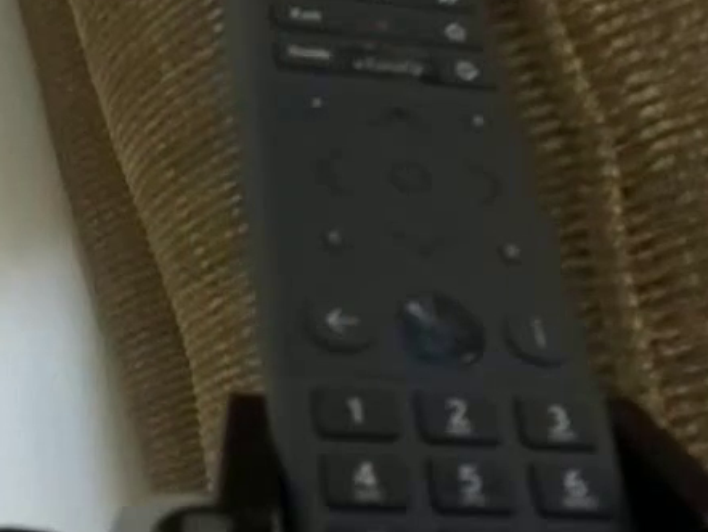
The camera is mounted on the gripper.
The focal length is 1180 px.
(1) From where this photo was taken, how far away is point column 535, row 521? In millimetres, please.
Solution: Depth: 144 mm.
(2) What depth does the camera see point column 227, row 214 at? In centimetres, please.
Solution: Its depth is about 27.5 cm.
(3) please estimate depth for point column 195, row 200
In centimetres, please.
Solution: Point column 195, row 200 sits about 28.5 cm away.
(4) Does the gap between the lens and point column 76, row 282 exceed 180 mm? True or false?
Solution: true
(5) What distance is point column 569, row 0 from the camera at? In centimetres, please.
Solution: 22.8 cm from the camera.
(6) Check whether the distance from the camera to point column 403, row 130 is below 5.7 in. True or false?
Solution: false
